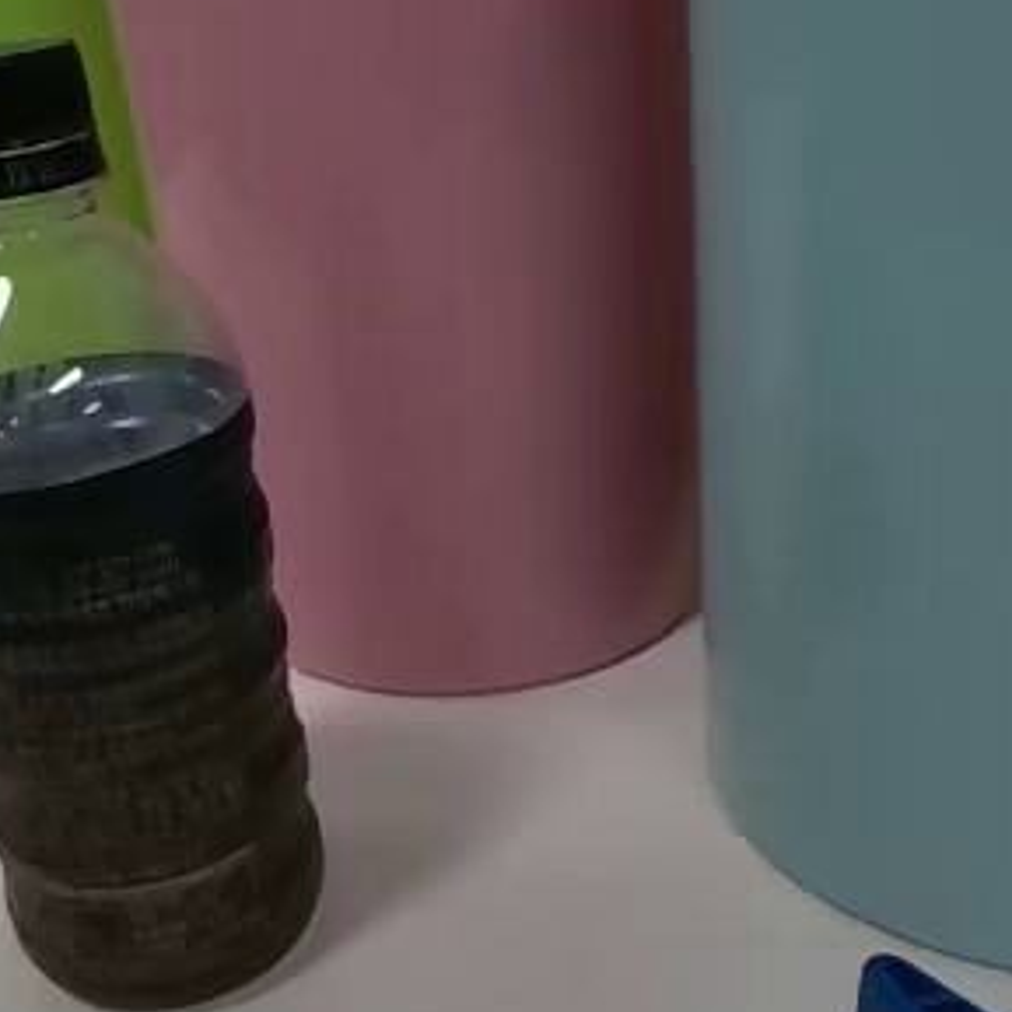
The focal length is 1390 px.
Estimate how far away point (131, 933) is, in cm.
27.3
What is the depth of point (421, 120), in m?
0.30
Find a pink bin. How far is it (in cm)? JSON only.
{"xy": [421, 96], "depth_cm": 29.8}
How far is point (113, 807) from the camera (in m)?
0.26
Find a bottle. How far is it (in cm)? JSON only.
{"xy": [71, 467], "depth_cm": 22.6}
